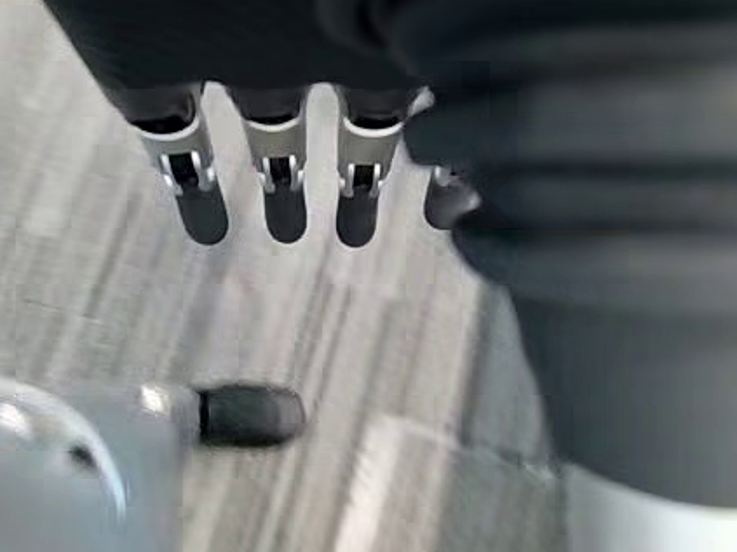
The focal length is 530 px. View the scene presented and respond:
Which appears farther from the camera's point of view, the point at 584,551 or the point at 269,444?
the point at 269,444

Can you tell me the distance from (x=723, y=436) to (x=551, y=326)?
20 millimetres

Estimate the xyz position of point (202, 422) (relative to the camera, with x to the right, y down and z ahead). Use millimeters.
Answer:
(-164, 145, 507)

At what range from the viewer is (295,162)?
0.17 m

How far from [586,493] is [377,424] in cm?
49.2

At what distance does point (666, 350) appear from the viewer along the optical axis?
0.06 meters

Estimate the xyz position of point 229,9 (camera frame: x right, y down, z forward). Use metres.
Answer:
(-0.019, -0.036, 0.068)

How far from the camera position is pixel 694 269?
0.06 m

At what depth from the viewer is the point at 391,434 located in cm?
54.7

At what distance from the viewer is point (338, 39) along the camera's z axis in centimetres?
7.1

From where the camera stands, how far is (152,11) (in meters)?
0.07

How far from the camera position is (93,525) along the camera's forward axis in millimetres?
147

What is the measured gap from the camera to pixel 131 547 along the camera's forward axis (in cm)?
17.6

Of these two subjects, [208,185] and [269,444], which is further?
[269,444]

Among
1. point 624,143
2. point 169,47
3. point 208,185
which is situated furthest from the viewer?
point 208,185

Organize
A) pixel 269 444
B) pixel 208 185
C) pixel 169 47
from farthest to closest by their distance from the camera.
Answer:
1. pixel 269 444
2. pixel 208 185
3. pixel 169 47

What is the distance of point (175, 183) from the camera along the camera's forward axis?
150 millimetres

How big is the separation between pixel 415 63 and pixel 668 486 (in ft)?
0.19

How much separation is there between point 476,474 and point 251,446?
0.747 ft

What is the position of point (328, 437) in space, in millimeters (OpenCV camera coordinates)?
(-42, 166, 539)

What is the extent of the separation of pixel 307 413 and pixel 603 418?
19.66 inches

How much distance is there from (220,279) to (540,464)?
0.38 m
